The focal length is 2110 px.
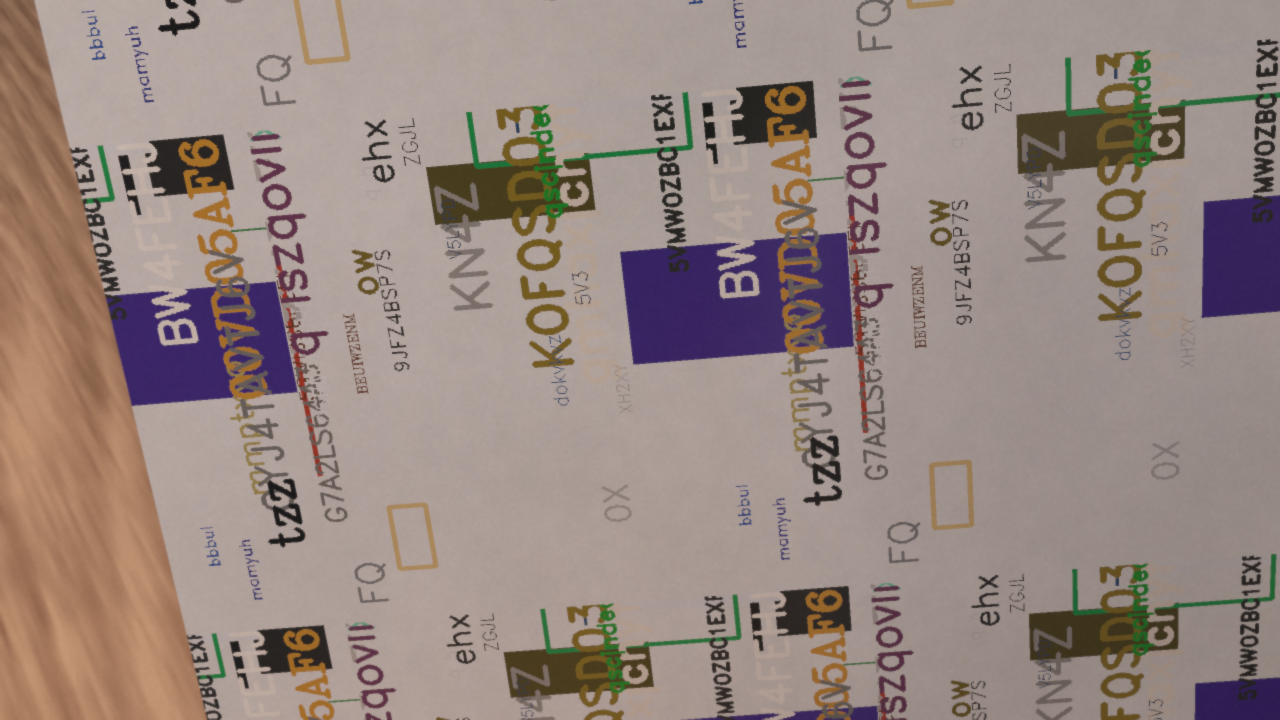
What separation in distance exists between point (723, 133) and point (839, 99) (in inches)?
0.73

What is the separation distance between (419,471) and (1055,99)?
0.120m

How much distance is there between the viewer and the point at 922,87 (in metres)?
0.321

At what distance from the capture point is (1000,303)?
0.337 m

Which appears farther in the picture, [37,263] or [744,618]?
[37,263]

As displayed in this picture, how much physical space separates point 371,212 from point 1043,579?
13.0 centimetres

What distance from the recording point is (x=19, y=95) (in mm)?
1081

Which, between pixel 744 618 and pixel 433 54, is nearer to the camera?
pixel 433 54

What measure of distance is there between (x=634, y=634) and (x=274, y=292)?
8.7 cm

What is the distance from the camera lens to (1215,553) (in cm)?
35.8

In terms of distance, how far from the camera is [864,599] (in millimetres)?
363

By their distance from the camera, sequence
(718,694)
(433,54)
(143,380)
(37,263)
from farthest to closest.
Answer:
(37,263) → (718,694) → (143,380) → (433,54)

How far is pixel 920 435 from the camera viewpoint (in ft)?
1.144

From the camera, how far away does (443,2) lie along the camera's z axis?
317mm

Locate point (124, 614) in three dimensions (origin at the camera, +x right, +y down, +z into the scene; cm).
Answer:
(-15.2, 7.5, 62.4)

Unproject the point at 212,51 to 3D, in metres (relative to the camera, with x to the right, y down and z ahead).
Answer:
(-0.065, -0.047, 0.321)

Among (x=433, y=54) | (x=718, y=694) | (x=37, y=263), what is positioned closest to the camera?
(x=433, y=54)

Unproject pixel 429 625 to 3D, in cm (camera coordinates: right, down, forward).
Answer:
(-3.7, 4.6, 36.8)

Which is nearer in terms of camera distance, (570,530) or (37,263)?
(570,530)

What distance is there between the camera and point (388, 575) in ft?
1.192

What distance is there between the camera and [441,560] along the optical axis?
14.24 inches

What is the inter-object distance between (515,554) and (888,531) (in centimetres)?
6.4

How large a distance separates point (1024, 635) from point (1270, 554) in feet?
0.143
